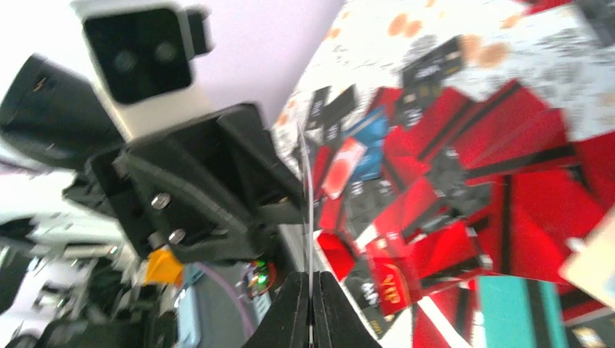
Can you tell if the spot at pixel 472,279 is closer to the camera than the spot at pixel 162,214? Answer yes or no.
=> No.
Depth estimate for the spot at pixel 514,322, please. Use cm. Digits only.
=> 23.8
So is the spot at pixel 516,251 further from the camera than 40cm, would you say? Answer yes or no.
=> No.
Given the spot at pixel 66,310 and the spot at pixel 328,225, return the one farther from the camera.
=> spot at pixel 66,310
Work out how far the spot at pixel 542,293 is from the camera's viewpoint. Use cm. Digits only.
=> 23.0
